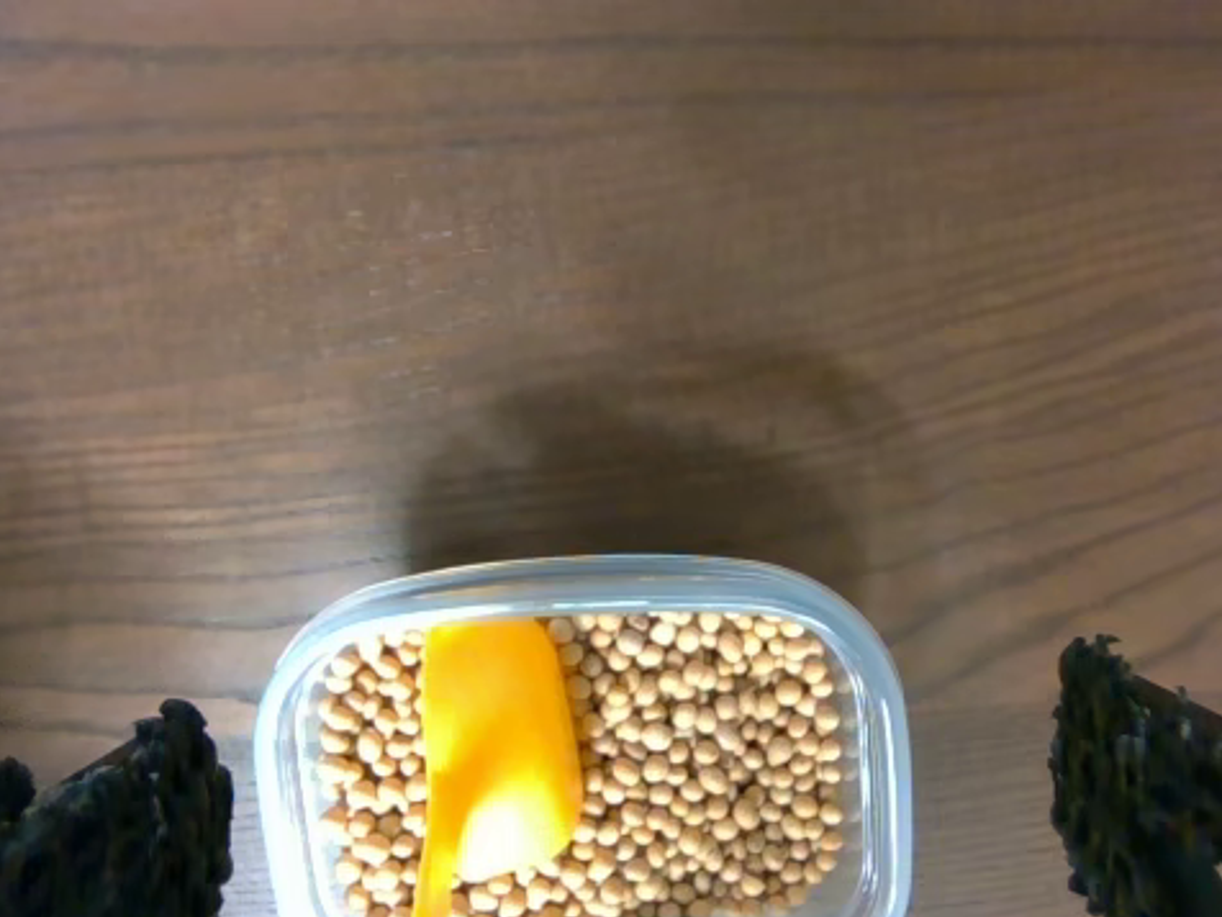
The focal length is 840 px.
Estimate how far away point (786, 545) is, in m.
0.267
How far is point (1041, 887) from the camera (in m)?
0.279
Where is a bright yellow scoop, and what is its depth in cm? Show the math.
Pixel: (499, 735)
Edge pixels: (497, 874), (505, 623)
Apparent size = sqrt((505 - 497)^2 + (874 - 623)^2) = 251 px
Physical size: about 5.8 cm
Depth = focal length * physical size / apparent size = 840 * 5.8 / 251 = 19.4 cm
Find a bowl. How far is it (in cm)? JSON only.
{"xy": [522, 589], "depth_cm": 20.1}
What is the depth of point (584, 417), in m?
0.264
